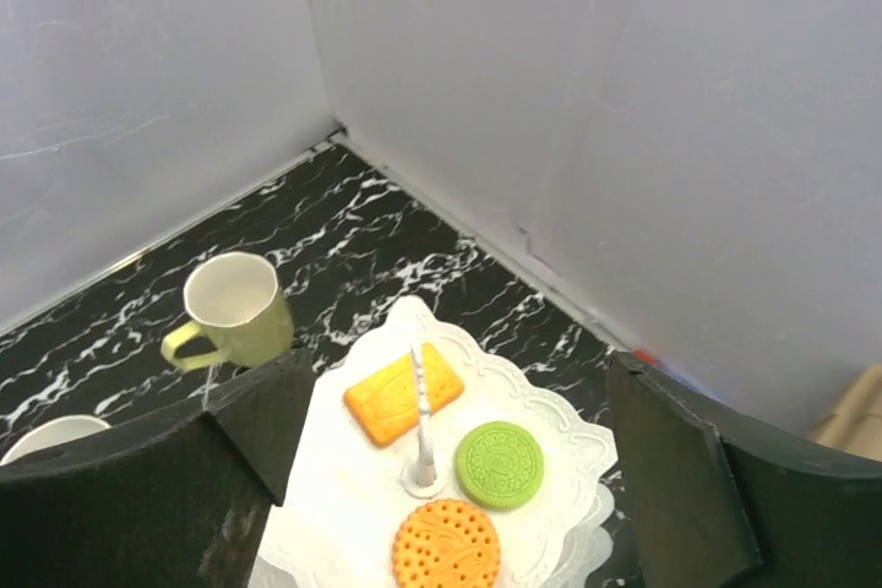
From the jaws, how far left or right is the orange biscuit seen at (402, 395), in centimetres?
Left 3.3 cm
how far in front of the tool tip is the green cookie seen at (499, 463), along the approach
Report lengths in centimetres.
Roughly 2.3 cm
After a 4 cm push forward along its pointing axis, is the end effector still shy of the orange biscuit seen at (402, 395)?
Yep
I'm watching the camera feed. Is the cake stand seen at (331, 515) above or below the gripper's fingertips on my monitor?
Below
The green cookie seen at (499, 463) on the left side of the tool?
Nope
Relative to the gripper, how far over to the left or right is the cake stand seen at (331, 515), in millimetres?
Left 63 mm
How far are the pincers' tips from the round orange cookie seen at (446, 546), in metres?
Roughly 0.125 m
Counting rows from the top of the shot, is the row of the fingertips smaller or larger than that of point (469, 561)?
Smaller
